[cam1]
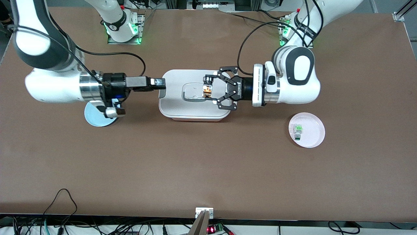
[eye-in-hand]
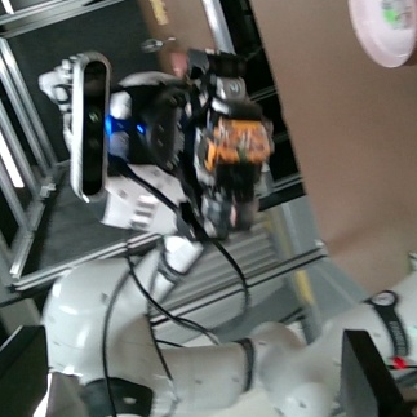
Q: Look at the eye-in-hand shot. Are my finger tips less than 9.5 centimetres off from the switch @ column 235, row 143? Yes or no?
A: No
